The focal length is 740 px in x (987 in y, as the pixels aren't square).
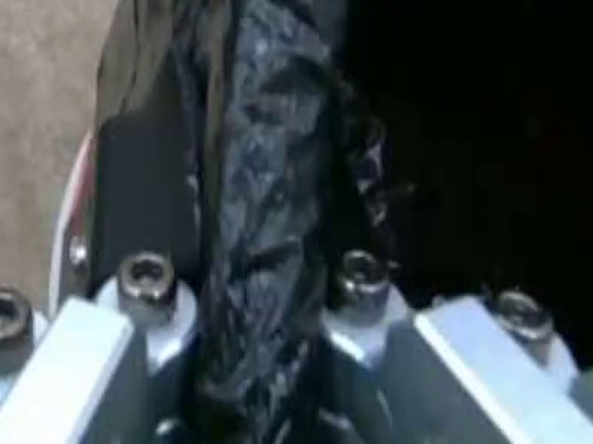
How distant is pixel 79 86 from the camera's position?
44.9 cm

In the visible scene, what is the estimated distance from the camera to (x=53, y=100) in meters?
0.441

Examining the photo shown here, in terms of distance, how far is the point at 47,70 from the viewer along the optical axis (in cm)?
44.7

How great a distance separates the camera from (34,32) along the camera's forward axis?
45.2 centimetres

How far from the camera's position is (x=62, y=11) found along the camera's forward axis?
1.522 ft

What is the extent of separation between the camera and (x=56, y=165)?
1.401 ft

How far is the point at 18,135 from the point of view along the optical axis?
0.426 meters

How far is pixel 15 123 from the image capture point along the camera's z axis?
1.403 ft
